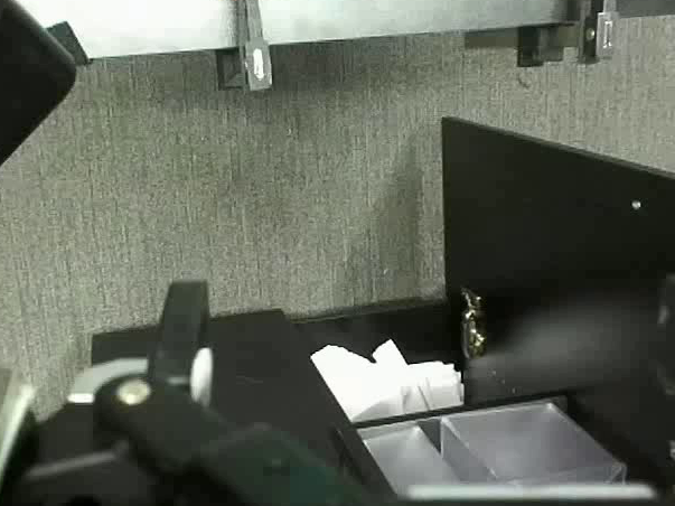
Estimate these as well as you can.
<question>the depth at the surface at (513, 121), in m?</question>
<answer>1.50</answer>
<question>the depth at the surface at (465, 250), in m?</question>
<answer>1.34</answer>
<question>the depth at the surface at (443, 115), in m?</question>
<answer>1.46</answer>
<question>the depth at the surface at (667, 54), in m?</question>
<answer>1.54</answer>
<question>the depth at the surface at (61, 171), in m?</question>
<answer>1.33</answer>
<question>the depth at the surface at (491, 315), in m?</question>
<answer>1.27</answer>
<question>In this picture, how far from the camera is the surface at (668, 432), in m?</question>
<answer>0.89</answer>
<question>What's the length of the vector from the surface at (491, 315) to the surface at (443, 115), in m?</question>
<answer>0.39</answer>
